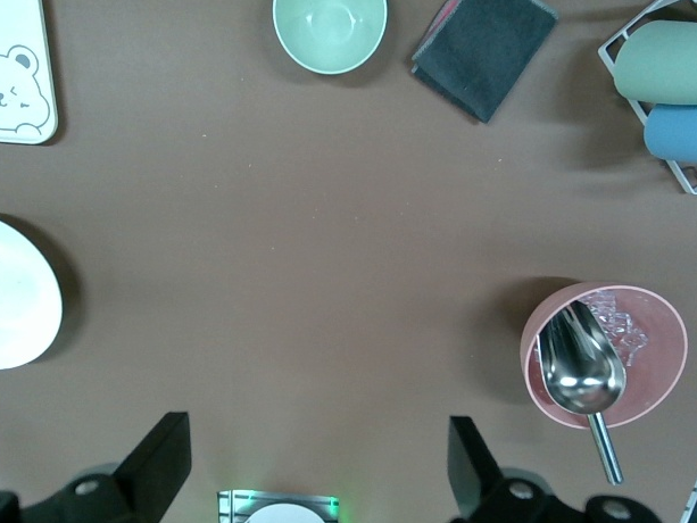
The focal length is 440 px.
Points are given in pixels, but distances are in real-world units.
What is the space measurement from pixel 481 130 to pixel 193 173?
1.209 feet

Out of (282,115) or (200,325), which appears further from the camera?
(200,325)

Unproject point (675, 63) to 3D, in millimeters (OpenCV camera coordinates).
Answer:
(317, -192, 422)

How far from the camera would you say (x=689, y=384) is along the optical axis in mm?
649

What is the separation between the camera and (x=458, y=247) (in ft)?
1.94

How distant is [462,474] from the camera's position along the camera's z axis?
0.13 metres

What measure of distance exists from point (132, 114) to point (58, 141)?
0.10 m

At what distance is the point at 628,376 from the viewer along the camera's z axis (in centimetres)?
58.5

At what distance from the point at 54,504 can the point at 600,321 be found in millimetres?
639

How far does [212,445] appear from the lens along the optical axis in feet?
2.25

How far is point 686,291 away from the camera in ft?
1.99

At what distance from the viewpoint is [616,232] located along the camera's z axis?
0.58 metres

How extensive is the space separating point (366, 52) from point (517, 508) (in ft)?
1.58

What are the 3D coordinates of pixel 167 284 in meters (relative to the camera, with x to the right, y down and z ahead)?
(-0.250, 0.032, 0.610)

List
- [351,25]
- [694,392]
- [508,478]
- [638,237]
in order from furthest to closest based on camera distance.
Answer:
1. [694,392]
2. [638,237]
3. [351,25]
4. [508,478]

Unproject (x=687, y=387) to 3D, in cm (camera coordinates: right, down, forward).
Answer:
(51.0, 18.9, 65.0)

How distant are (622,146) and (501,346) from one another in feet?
1.01

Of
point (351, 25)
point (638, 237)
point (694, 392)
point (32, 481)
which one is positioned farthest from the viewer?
point (32, 481)

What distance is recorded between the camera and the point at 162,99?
1.774 ft

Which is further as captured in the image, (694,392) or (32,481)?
(32,481)

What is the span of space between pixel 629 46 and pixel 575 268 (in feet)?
0.91

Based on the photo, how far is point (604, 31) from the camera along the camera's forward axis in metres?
0.52

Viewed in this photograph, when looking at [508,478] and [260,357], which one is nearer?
[508,478]
